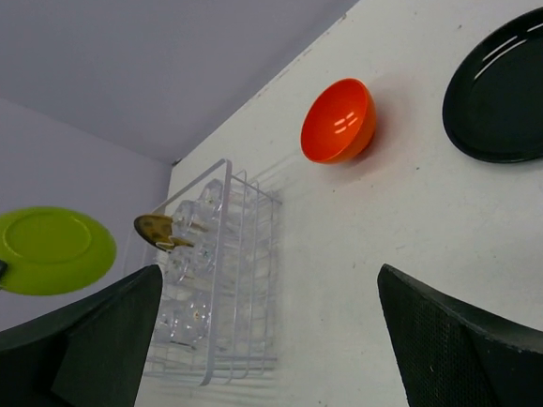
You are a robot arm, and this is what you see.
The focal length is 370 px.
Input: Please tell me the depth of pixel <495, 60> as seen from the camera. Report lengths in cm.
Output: 36.7cm.
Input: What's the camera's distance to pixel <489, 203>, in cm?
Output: 33.6cm.
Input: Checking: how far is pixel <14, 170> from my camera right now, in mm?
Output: 843mm.
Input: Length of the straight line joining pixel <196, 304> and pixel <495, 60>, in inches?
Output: 17.3in.
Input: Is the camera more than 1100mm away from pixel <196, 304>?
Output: Nope.
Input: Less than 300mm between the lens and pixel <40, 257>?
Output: Nope.
